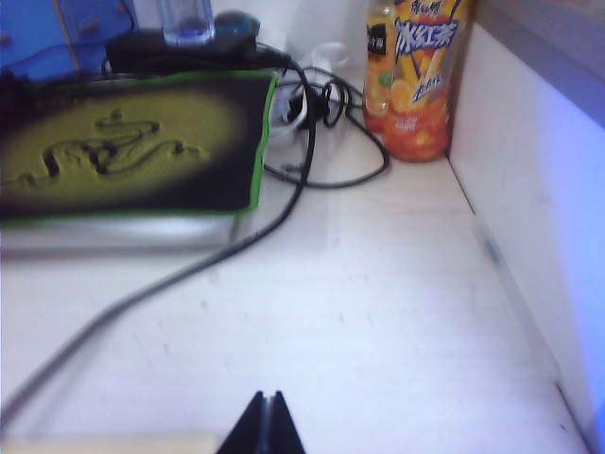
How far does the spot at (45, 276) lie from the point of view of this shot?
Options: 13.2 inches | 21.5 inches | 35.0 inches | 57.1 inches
13.2 inches
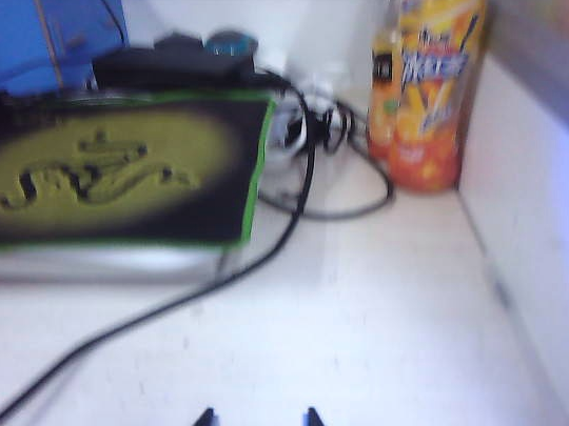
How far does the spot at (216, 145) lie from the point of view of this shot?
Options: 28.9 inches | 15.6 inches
15.6 inches
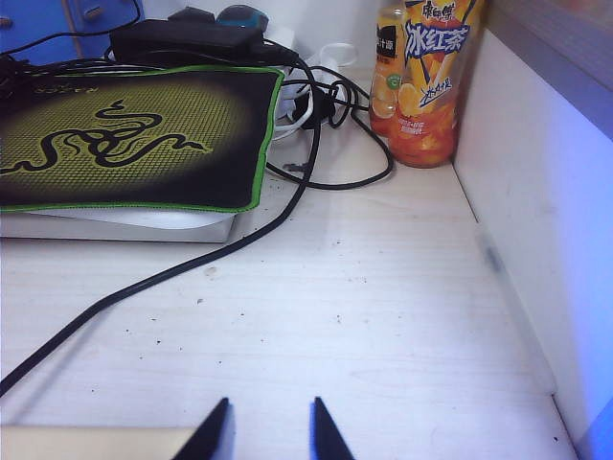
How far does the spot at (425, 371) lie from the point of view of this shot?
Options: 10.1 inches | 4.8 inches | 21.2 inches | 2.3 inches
10.1 inches
